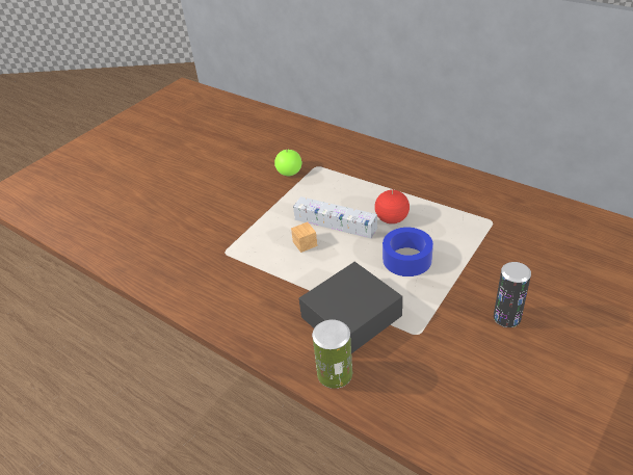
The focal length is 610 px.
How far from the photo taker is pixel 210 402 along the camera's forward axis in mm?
2022

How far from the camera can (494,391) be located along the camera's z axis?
3.546ft

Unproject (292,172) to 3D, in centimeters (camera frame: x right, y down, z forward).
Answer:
(-6.2, -17.1, 159.6)

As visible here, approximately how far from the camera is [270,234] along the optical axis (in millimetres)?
1452

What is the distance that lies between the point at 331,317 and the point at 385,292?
0.122 m

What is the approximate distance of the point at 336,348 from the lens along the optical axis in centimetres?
103.2

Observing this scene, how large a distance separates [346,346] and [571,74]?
832mm

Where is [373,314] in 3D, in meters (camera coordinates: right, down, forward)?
(0.109, 0.147, 1.159)

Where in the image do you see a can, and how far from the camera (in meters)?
(333, 353), 1.040 meters

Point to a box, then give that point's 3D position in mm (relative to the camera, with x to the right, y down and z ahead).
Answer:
(353,304), at (73, 130, 1183)

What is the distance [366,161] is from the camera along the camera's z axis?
1651 millimetres

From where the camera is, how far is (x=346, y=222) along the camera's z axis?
4.639 feet

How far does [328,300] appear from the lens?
3.919 ft

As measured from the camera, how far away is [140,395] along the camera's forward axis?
6.776ft

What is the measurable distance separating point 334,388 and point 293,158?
685 millimetres

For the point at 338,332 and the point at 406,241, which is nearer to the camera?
the point at 338,332

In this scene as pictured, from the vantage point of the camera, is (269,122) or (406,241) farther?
(269,122)

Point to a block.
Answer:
(304, 237)

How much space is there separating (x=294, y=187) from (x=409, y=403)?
27.56 inches

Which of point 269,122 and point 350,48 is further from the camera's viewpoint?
point 269,122
